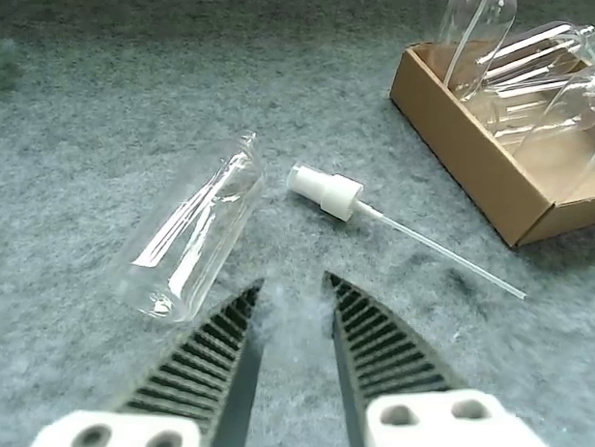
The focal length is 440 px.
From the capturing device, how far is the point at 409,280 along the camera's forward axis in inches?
9.23

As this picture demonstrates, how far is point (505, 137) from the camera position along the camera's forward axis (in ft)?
1.07

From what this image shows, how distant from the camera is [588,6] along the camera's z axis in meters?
0.53

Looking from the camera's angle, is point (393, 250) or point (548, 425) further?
point (393, 250)

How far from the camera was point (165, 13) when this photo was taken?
0.36m

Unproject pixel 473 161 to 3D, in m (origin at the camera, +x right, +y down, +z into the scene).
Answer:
(0.109, -0.039, 0.271)

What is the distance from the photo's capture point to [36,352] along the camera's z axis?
7.16 inches

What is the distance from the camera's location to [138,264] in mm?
214

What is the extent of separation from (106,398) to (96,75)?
21.6 cm

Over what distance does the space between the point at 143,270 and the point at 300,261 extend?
7.9 cm

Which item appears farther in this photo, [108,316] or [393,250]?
[393,250]

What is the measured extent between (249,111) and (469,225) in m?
0.16

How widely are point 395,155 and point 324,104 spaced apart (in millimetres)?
67

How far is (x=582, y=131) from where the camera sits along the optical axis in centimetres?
34.9

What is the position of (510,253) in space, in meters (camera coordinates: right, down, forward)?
(0.125, 0.018, 0.257)

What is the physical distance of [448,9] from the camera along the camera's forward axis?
28.4 centimetres

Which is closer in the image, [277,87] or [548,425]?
[548,425]
